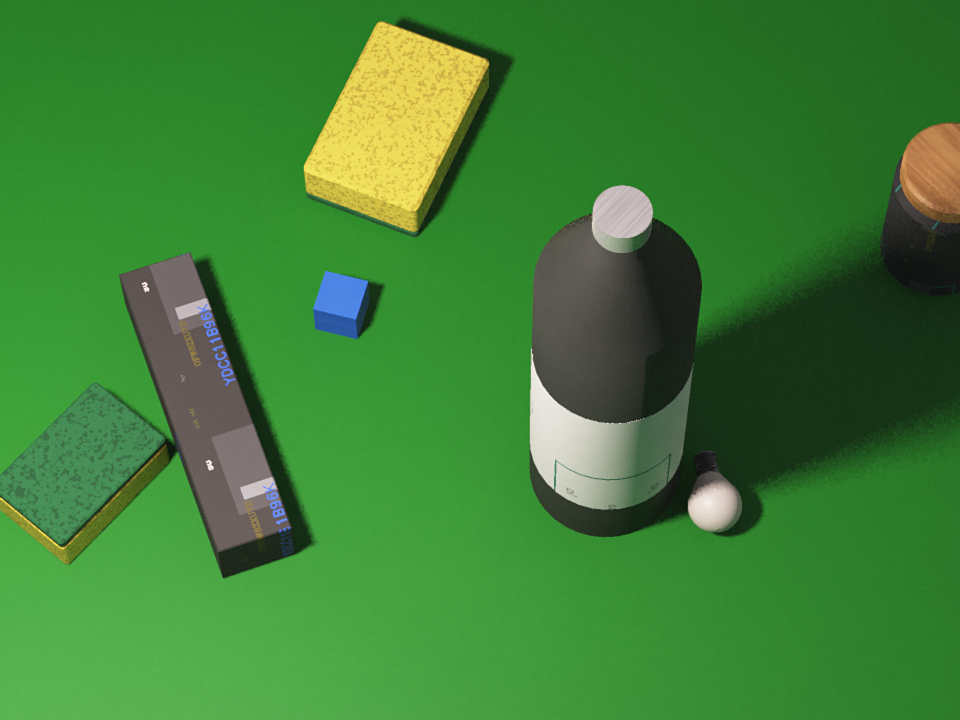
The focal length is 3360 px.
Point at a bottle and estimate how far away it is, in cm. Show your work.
Pixel: (611, 366)
Edge pixels: (531, 359), (692, 363)
Apparent span = √((692 - 531)² + (363 - 359)²) = 161 px
True span ≈ 8.6 cm
Distance from the camera = focal length × true span / apparent span = 3360 × 8.6 / 161 = 179.5 cm
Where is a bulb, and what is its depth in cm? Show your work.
Pixel: (713, 496)
Edge pixels: (691, 492), (738, 492)
Apparent span = 738 - 691 = 47 px
True span ≈ 2.7 cm
Distance from the camera = focal length × true span / apparent span = 3360 × 2.7 / 47 = 193.0 cm
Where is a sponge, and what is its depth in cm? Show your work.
Pixel: (81, 472)
Edge pixels: (24, 529), (137, 416)
Apparent span = √((137 - 24)² + (529 - 416)²) = 160 px
True span ≈ 9.2 cm
Distance from the camera = focal length × true span / apparent span = 3360 × 9.2 / 160 = 193.2 cm
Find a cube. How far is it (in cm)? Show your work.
Pixel: (341, 305)
Edge pixels: (334, 333), (348, 277)
Apparent span = √((348 - 334)² + (333 - 277)²) = 58 px
True span ≈ 3.5 cm
Distance from the camera = focal length × true span / apparent span = 3360 × 3.5 / 58 = 202.8 cm
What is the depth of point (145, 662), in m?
1.907
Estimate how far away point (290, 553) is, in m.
1.931
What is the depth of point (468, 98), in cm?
202.8
